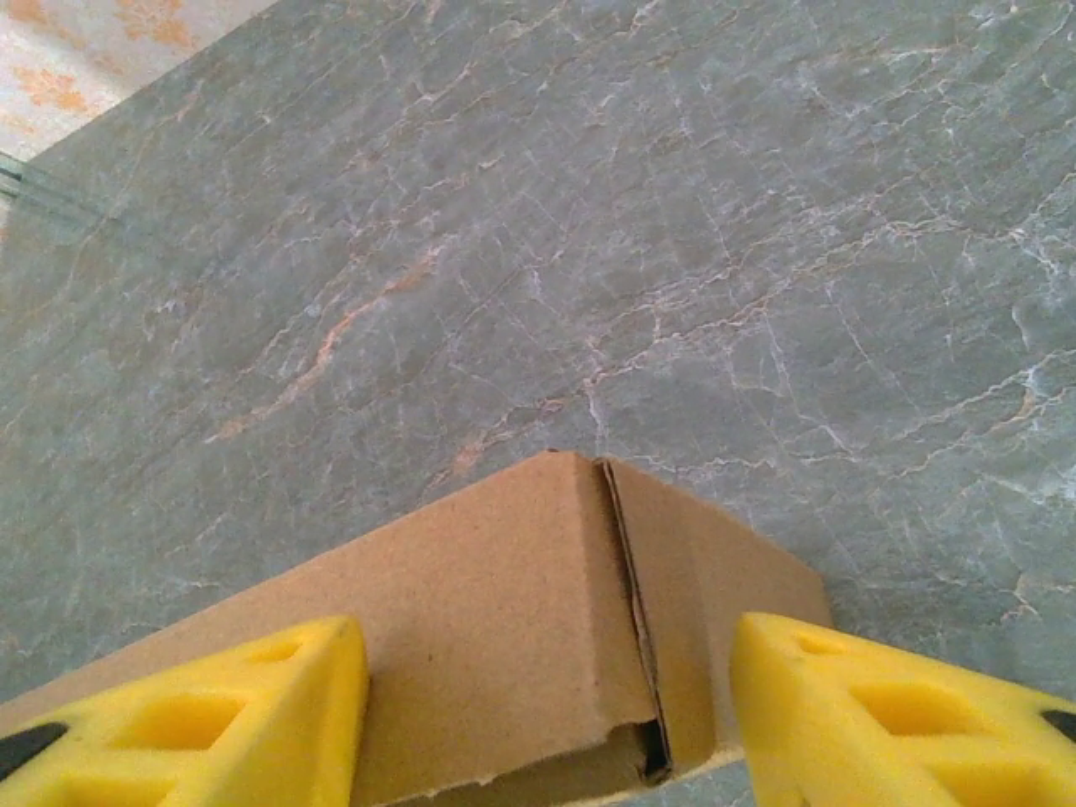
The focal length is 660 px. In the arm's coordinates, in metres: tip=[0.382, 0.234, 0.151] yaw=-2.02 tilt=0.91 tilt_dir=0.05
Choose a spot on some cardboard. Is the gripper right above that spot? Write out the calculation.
Cardboard: at (550, 609)
Where the gripper would land: (547, 645)
Error right in the picture ≈ 0.005 m
Error up in the picture ≈ 0.005 m
Picture right, in the arm's axes = (cos(yaw), sin(yaw)) = (cos(-2.02), sin(-2.02)) = (-0.434, -0.901)
Picture up, in the arm's axes = (-sin(yaw), cos(yaw)) = (0.901, -0.434)
Move = error right · picture right + error up · picture up = 0.005 · (-0.434, -0.901) + 0.005 · (0.901, -0.434) = (0.002, -0.007) m
New position = tip + move = (0.382, 0.234) + (0.002, -0.007) = (0.384, 0.227) m
Length of the move = √(0.002² + (-0.007)²) = 0.007 m
Lined up (within 0.02 m)? 0.007 < 0.02, so yes
